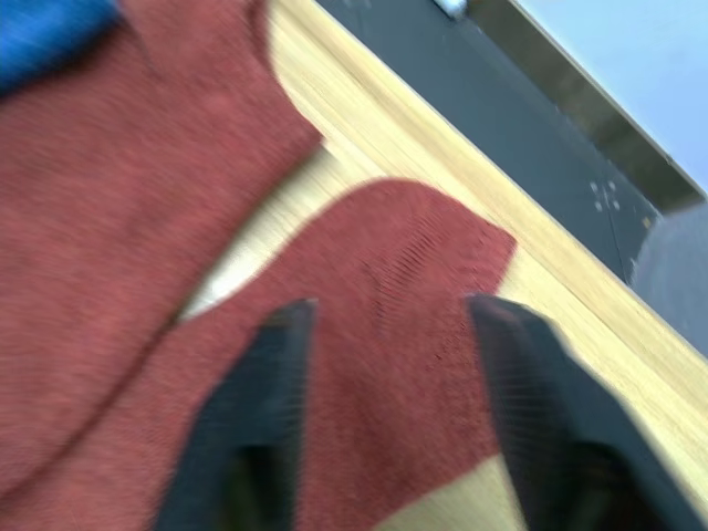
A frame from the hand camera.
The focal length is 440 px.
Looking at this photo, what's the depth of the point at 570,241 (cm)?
15.5 cm
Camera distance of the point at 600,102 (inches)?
39.4 in
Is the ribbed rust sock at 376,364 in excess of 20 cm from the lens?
nope
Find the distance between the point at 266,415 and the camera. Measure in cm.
6.2 cm
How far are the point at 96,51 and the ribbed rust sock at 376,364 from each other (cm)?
13.5 cm
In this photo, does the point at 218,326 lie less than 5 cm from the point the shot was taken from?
nope
